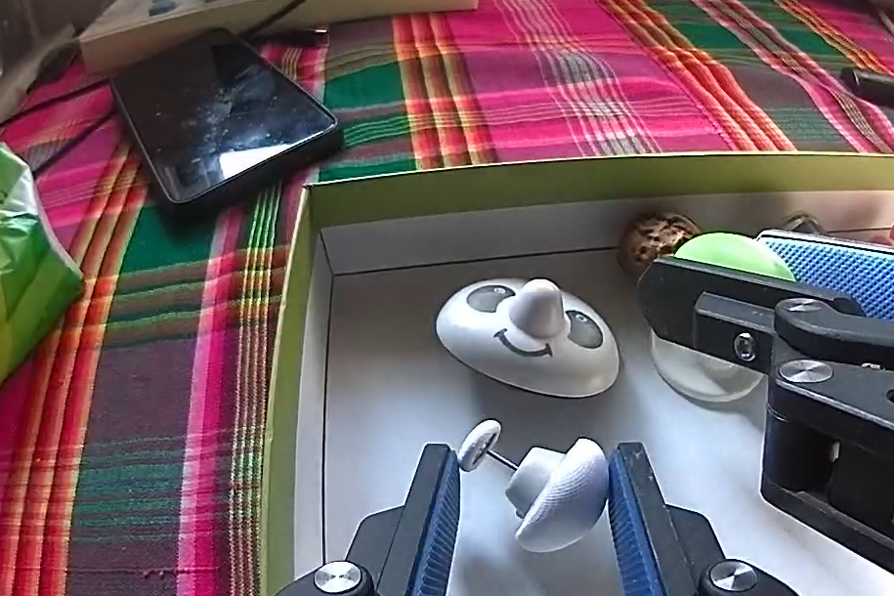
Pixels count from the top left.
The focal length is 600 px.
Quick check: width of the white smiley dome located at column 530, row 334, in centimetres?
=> I'd say 2.6 centimetres.
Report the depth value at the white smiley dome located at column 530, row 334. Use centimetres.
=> It's about 13.8 centimetres away.
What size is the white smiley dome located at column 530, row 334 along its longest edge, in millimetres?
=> around 44 millimetres
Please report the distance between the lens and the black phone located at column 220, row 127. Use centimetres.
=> Roughly 21.7 centimetres.
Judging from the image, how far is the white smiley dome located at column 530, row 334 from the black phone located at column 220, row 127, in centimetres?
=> Around 17.1 centimetres.
